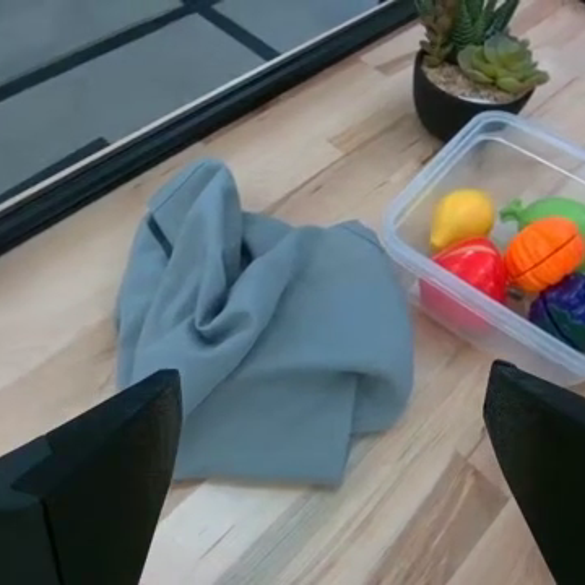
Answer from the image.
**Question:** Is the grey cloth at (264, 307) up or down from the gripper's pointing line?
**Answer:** down

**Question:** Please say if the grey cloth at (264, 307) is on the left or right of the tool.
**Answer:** left

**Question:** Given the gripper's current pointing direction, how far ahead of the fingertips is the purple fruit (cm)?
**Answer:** 21.0 cm

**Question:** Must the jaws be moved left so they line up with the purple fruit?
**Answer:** no

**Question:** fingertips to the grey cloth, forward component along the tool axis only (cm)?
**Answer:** 17.6 cm

